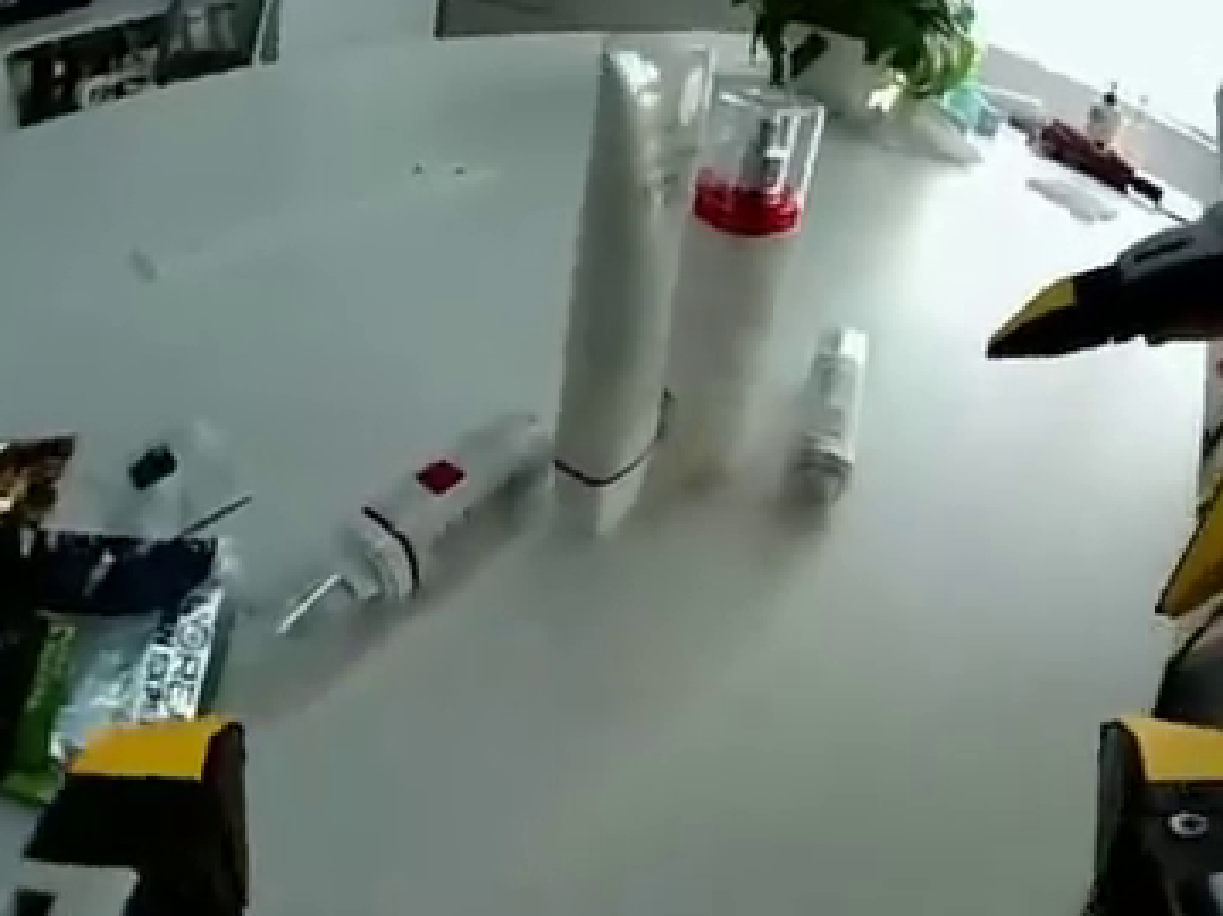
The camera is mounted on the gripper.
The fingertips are 9.9 cm off the tabletop.
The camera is 21.4 cm above the tabletop.
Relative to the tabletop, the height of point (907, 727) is 0.0 cm.
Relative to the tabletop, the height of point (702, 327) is 7.7 cm.
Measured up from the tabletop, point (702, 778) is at 0.0 cm.
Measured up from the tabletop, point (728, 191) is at 12.9 cm.
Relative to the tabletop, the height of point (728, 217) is 12.1 cm.
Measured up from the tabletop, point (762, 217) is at 12.3 cm.
